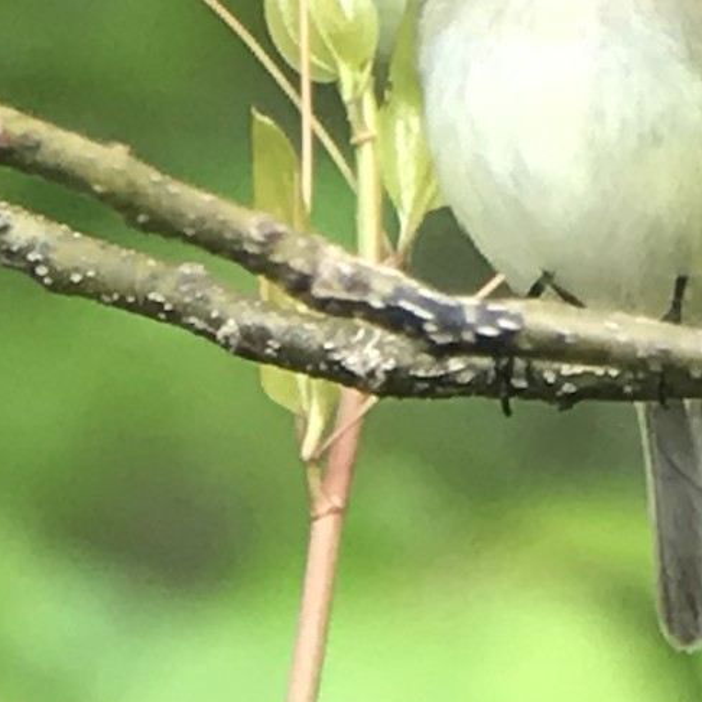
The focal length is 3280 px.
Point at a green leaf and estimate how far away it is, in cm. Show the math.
Position in the image: (289, 211)
Endpoints: (262, 114), (306, 454)
Span in pixels = √((306 − 262)² + (454 − 114)²) = 343 px
True span ≈ 4.7 cm
Depth = focal length × true span / span in pixels = 3280 × 4.7 / 343 = 44.9 cm
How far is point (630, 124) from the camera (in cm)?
55.9
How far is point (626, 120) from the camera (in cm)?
55.8
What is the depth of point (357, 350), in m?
0.37
